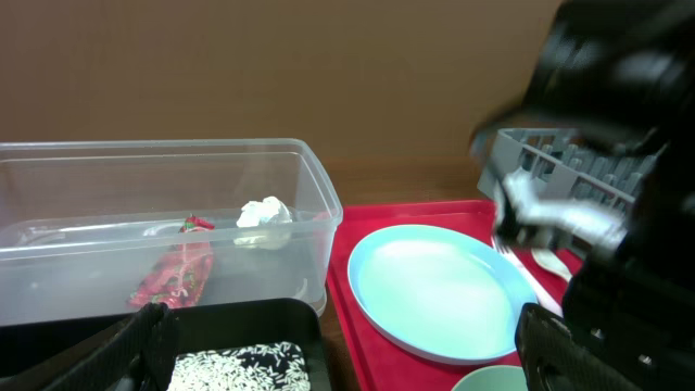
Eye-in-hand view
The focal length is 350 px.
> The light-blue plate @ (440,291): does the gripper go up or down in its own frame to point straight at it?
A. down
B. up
A. down
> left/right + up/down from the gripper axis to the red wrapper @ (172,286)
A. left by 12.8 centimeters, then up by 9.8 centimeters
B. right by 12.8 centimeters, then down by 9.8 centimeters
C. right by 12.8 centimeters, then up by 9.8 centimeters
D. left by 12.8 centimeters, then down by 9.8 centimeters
D. left by 12.8 centimeters, then down by 9.8 centimeters
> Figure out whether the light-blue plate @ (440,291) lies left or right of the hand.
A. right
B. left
A. right
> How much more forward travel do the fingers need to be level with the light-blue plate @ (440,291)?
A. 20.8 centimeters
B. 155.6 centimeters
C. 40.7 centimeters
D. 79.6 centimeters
A. 20.8 centimeters
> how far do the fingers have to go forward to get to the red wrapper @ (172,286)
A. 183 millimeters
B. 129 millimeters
B. 129 millimeters
